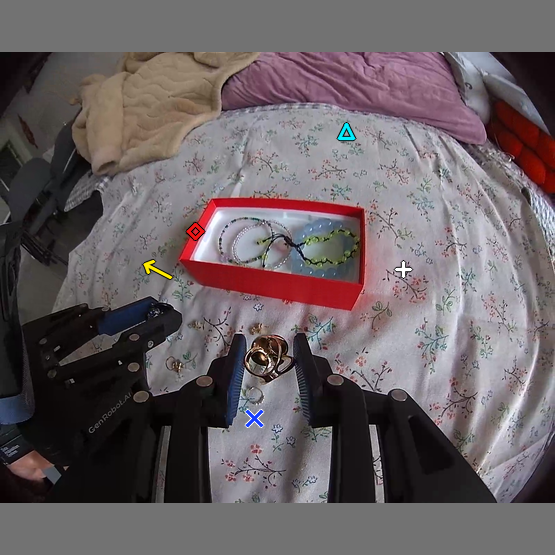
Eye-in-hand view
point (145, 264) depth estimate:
28 cm
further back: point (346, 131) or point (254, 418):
point (346, 131)
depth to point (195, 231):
22 cm
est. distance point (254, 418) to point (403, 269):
23 cm
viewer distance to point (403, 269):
21 cm
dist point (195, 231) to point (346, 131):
32 cm
